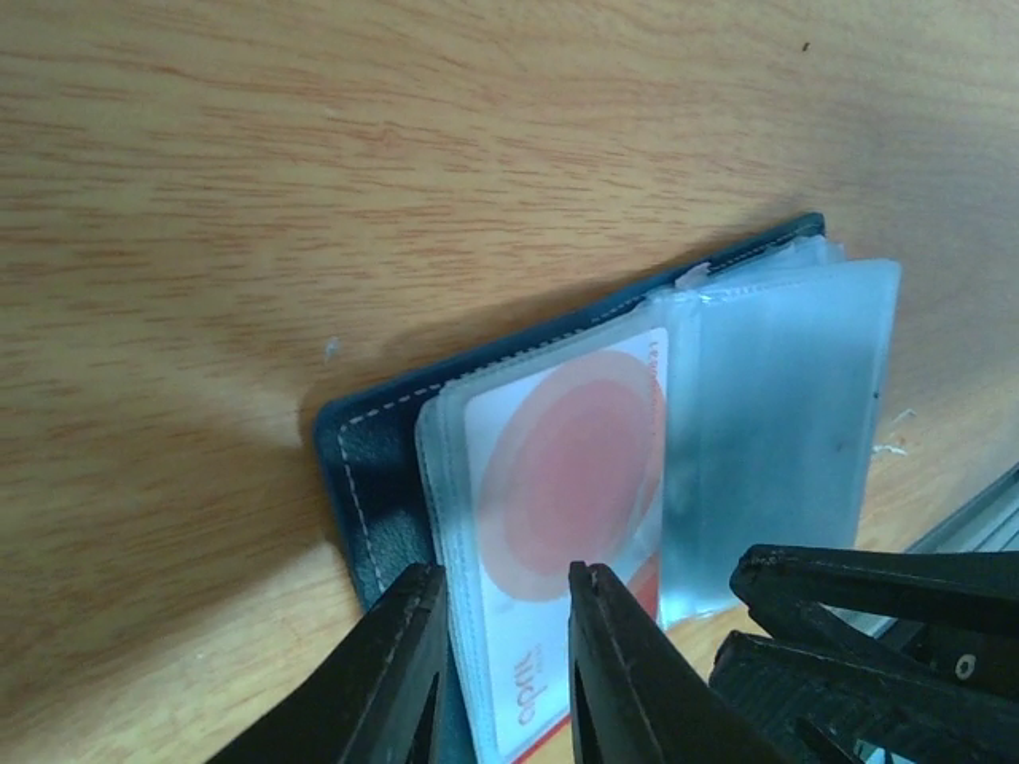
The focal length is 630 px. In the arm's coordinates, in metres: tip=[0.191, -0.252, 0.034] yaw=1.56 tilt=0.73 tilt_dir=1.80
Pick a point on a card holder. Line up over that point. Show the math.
Card holder: at (366, 446)
Going straight down, the gripper lands at: (442, 549)
Gap right in the image ≈ -0.011 m
Gap up in the image ≈ 0.021 m
Image right, in the arm's axes = (cos(yaw), sin(yaw)) = (cos(1.56), sin(1.56)) = (0.011, 1.000)
Image up, in the arm's axes = (-sin(yaw), cos(yaw)) = (-1.000, 0.011)
Move = gap right × image right + gap up × image up = -0.011 × (0.011, 1.000) + 0.021 × (-1.000, 0.011) = (-0.021, -0.011) m
New position = tip + move = (0.191, -0.252) + (-0.021, -0.011) = (0.170, -0.263) m
Length of the move = √((-0.021)² + (-0.011)²) = 0.024 m
Lined up before the move (within 0.02 m)? 0.024 ≥ 0.02, so no
